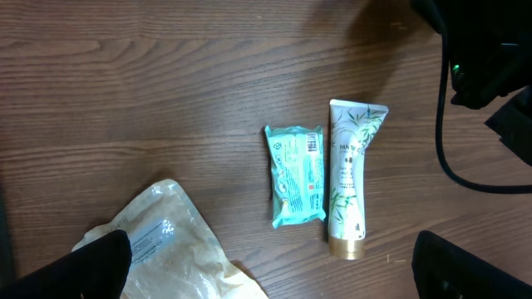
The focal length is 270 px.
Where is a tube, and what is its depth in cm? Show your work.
Pixel: (357, 117)
Edge pixels: (340, 256), (359, 103)
Size in pixels = √((359 - 340)² + (256 - 103)²) = 154 px
Actual size ≈ 20.7 cm
Distance = focal length × actual size / size in pixels = 270 × 20.7 / 154 = 36.3 cm
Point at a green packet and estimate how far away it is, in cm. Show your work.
Pixel: (294, 141)
Edge pixels: (293, 127), (301, 222)
Size in pixels = √((301 - 293)² + (222 - 127)²) = 95 px
Actual size ≈ 12.4 cm
Distance = focal length × actual size / size in pixels = 270 × 12.4 / 95 = 35.2 cm
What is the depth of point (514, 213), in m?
0.458
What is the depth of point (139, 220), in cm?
31.6
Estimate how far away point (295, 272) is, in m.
0.379
